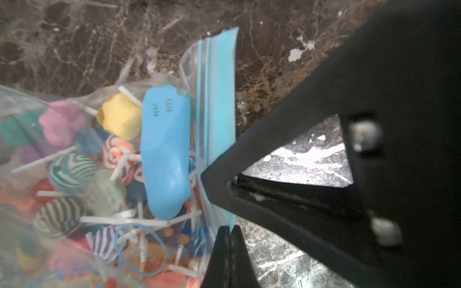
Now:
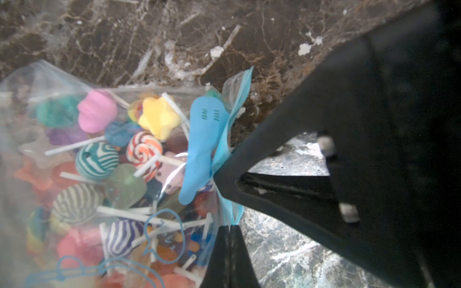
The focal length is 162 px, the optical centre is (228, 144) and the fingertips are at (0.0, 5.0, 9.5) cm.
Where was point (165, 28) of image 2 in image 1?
[147, 35]
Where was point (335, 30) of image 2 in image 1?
[328, 33]
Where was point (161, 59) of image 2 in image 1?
[143, 67]
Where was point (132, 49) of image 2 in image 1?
[113, 57]
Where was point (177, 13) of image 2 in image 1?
[159, 18]
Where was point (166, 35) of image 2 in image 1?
[147, 42]
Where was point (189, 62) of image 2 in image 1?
[173, 70]
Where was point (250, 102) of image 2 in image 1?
[236, 112]
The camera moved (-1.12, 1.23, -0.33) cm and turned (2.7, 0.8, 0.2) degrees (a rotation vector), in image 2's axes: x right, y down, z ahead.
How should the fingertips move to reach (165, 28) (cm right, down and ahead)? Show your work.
Match in image 1: (147, 35)
Lens distortion: small
Corrected for the turn = (147, 35) rotated by (-2.7, -0.8, -0.2) degrees = (146, 45)
Shift in x = 146 - 165 = -19 px
Pixels from centre = 146 - 228 = -82 px
Depth = (focal length × move right - pixels from centre × move ahead) / shift = (162 × (-1.12) - (-82) × (-0.33)) / (-19) = (-181.44 - 27.06) / (-19) = -208.5 / (-19) = 11.0 cm
Right of the camera ≈ -4.2 cm
Down from the camera ≈ -7.4 cm
From the fingertips = (right, down, depth) - fingertips = (-4.2, -7.4, 11.0) - (0.0, 5.0, 9.5) = (-4.2, -12.4, 1.5) cm
Between the fingers? no
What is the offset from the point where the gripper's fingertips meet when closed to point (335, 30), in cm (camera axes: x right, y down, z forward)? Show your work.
Match in image 1: (328, 33)
Lens distortion: small
Corrected for the turn = (328, 33) rotated by (-2.7, -0.8, -0.2) degrees = (322, 44)
Shift in y = 44 - 30 = 14 px
Pixels from centre = 44 - 144 = -100 px
Depth = (focal length × move down - pixels from centre × move ahead) / shift = (162 × 1.23 - (-100) × (-0.33)) / 14 = (199.26 - 33) / 14 = 166.26 / 14 = 11.9 cm
Right of the camera ≈ 7.9 cm
Down from the camera ≈ -7.9 cm
From the fingertips = (right, down, depth) - fingertips = (7.9, -7.9, 11.9) - (0.0, 5.0, 9.5) = (7.9, -12.9, 2.4) cm
Between the fingers? no
